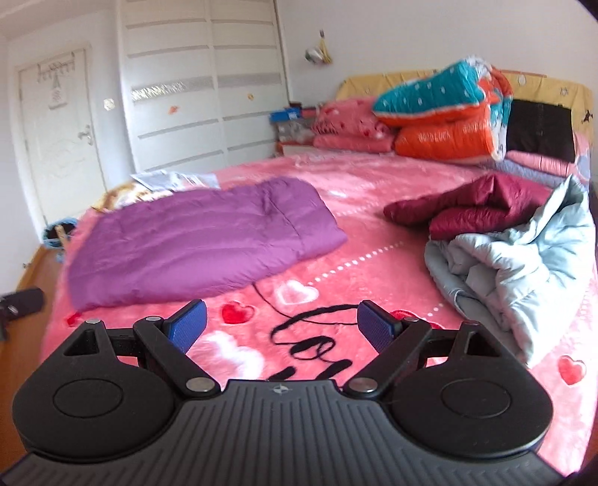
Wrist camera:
Operator: Is the spot at column 412, row 114 in excess of 6 feet from the lens?
Options: No | Yes
Robot: No
Operator: How far away does the spot at column 124, row 146 sit from the point where this was shot?
Options: 11.6 feet | 7.4 feet
Robot: 7.4 feet
Operator: Estimate the depth separation of the spot at column 408, row 138 relative to the spot at column 428, row 173.
Options: 1.8 feet | 1.1 feet
Robot: 1.1 feet
Operator: What distance separates the spot at column 509, row 95 from the camera?
Options: 3.2 feet | 1.6 feet
Robot: 3.2 feet
Operator: Say the depth of the spot at column 396, row 89.
Options: 1.3 feet | 7.1 feet | 2.3 feet | 4.1 feet
Robot: 4.1 feet
Operator: Does the spot at column 144, row 116 sit beyond the 15 feet mark from the camera?
Options: No | Yes
Robot: No
